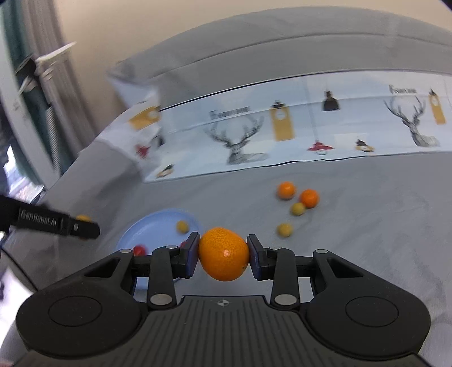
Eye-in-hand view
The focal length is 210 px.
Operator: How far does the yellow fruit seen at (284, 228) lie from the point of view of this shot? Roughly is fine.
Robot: about 14 in
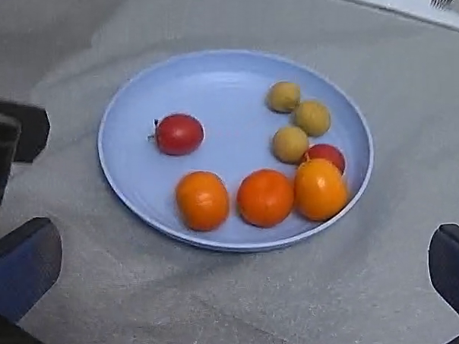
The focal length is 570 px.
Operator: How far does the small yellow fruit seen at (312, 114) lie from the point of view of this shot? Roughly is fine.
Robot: about 17 in
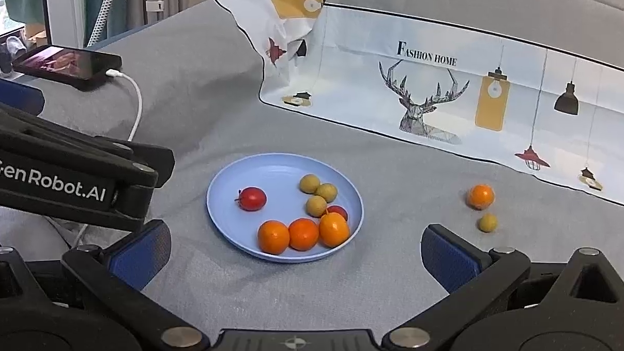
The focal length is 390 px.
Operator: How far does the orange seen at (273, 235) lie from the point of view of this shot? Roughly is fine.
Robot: about 16 in
